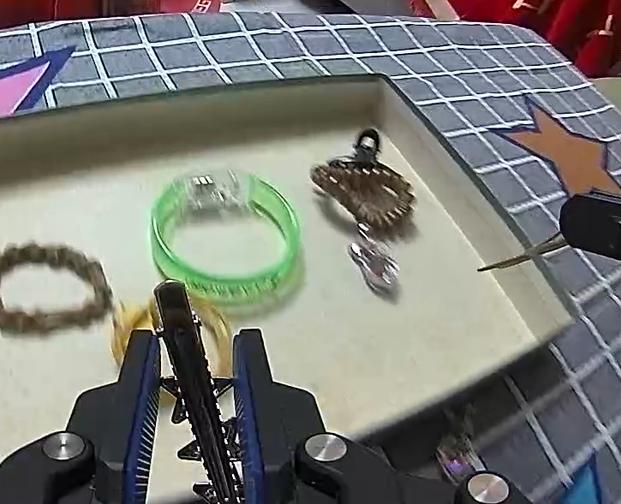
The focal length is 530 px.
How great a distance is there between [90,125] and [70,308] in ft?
0.358

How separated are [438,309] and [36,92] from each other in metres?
0.294

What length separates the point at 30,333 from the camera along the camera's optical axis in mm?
208

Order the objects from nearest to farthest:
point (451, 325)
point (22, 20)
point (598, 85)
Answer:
point (451, 325) < point (22, 20) < point (598, 85)

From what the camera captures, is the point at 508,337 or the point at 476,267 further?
the point at 476,267

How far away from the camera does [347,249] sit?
286mm

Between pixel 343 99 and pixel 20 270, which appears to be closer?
pixel 20 270

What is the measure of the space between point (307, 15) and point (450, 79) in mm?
145

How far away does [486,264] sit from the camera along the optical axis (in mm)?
310

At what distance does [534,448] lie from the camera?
9.47 inches

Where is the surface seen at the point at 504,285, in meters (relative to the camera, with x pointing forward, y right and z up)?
(0.300, 0.116, -0.021)

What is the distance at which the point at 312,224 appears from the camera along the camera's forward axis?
29.0cm

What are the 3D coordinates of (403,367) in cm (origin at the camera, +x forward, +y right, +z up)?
(24.9, 4.6, -5.5)

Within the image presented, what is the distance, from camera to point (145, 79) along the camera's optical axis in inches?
13.93

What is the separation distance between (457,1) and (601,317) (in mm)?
986

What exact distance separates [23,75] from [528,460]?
0.402m

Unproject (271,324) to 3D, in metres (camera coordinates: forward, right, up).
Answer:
(0.245, -0.017, -0.034)

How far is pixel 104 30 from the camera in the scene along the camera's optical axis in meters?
0.373

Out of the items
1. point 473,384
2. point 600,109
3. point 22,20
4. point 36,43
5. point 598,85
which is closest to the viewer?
point 473,384

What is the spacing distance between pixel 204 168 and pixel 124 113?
0.056 metres

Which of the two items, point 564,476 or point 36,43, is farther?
point 36,43

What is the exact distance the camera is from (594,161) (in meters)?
0.436

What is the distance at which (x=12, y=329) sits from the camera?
0.207 metres
